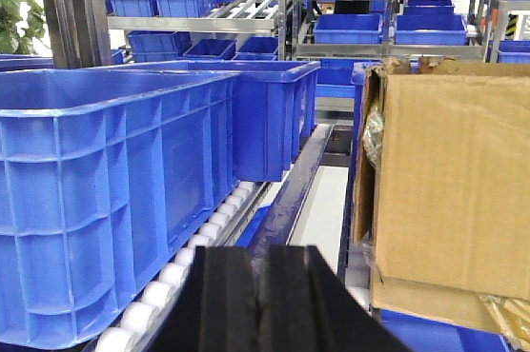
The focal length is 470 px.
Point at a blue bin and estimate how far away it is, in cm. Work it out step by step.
Position in the image: (193, 1)
Endpoints: (156, 1), (214, 1)
Size in pixels = 214 - 156 = 58 px
True size ≈ 35.4 cm
Depth = focal length · true size / size in pixels = 470 · 35.4 / 58 = 286.9 cm
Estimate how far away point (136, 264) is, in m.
0.39
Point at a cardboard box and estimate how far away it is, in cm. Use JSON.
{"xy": [459, 200], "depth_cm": 33.7}
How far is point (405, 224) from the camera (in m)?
0.35
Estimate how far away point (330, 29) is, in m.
2.77
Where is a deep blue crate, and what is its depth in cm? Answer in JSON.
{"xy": [108, 147], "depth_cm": 32.8}
